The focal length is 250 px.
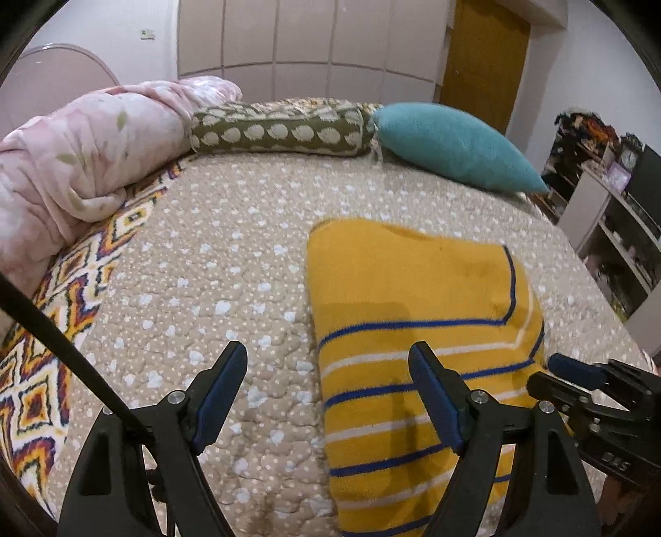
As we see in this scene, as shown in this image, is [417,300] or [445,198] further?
[445,198]

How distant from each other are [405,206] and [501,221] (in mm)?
200

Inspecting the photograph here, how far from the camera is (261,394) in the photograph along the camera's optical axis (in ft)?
0.591

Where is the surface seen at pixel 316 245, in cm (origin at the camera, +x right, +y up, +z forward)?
(-1.1, 2.8, 22.8)

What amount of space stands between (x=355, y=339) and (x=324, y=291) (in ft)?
0.161

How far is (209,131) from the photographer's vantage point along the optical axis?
44.4cm

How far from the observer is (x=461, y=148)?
415mm

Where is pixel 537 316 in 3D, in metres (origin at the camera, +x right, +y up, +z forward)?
(0.185, -0.034, 0.168)

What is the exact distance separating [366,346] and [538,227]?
48.6cm

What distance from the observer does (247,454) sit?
146 millimetres

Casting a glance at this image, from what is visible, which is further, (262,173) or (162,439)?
(262,173)

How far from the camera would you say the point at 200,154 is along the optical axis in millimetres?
502

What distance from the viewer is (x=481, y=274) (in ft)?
0.653

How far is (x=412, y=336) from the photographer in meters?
0.158

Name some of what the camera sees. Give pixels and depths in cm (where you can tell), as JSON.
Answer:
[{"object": "beige spotted bedspread", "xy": [215, 265], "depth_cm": 26.9}, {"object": "pink rolled quilt", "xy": [82, 152]}, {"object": "teal pillow", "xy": [455, 144], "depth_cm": 41.3}, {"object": "patterned blanket", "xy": [33, 400]}, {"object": "green patterned bolster", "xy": [280, 129], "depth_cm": 44.8}, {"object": "yellow fleece garment", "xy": [417, 312], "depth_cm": 17.2}]

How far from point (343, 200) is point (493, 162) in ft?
1.137

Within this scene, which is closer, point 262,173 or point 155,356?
point 155,356

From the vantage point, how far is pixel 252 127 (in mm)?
447
